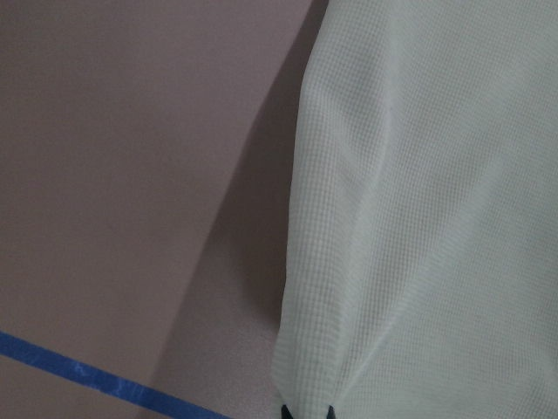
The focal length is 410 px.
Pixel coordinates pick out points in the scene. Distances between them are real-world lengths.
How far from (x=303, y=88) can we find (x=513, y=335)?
181 millimetres

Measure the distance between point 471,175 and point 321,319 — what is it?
0.414 feet

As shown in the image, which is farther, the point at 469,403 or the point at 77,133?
the point at 469,403

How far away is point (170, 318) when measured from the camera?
0.667 feet

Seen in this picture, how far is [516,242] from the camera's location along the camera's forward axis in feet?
0.768

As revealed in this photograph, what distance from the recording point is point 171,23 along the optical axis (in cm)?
19.9

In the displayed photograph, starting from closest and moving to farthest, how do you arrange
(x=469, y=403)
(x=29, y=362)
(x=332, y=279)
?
(x=332, y=279)
(x=29, y=362)
(x=469, y=403)

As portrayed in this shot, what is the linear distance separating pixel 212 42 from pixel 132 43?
39mm

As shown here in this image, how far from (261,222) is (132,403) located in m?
0.110

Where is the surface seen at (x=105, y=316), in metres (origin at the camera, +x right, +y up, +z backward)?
(-0.085, -0.051, -0.198)

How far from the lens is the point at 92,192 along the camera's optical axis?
0.195 m

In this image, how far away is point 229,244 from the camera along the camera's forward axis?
208mm

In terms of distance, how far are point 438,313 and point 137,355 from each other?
15.7cm

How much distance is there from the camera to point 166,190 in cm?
20.1

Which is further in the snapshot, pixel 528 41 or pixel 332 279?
pixel 528 41

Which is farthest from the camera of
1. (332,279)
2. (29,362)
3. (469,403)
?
(469,403)

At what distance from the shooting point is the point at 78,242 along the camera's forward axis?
0.195 meters

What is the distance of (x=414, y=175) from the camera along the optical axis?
210mm

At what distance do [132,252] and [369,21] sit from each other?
16.3cm

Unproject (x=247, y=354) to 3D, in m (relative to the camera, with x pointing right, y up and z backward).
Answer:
(-0.017, -0.074, -0.211)

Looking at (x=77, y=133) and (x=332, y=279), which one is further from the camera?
(x=77, y=133)

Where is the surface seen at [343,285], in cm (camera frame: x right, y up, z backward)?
(2.7, -3.1, -17.1)

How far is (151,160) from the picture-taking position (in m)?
0.200
